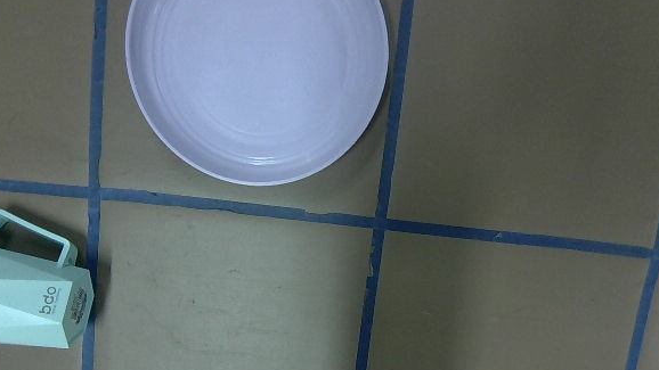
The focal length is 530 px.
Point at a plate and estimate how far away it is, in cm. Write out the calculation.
Location: (257, 80)
Edge pixels: (132, 85), (383, 85)
Apparent size = 383 - 132 = 251 px
Actual size ≈ 19.4 cm
Distance = focal length * actual size / apparent size = 530 * 19.4 / 251 = 41.0 cm
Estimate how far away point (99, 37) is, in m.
0.424
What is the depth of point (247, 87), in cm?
42.7
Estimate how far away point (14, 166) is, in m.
0.441
